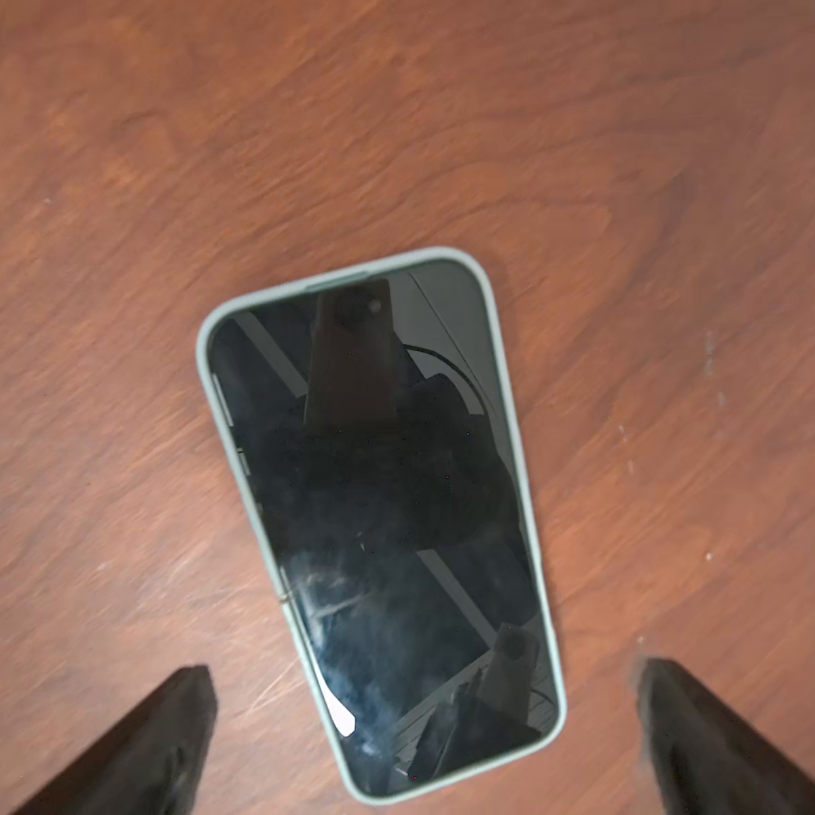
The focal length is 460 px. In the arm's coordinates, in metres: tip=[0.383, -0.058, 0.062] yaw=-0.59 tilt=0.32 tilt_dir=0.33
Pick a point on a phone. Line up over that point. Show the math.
Phone: pixel (382, 521)
Where the gripper would land: (404, 570)
Gap right in the picture ≈ -0.006 m
Gap up in the picture ≈ 0.014 m
Picture right, in the arm's axes = (cos(yaw), sin(yaw)) = (cos(-0.59), sin(-0.59)) = (0.831, -0.556)
Picture up, in the arm's axes = (-sin(yaw), cos(yaw)) = (0.556, 0.831)
Move = gap right × picture right + gap up × picture up = -0.006 × (0.831, -0.556) + 0.014 × (0.556, 0.831) = (0.003, 0.015) m
Goal = tip + move = (0.383, -0.058) + (0.003, 0.015) = (0.386, -0.043) m
Length of the move = √(0.003² + 0.015²) = 0.015 m
Lined up to begin with (within 0.02 m)? 0.015 < 0.02, so yes
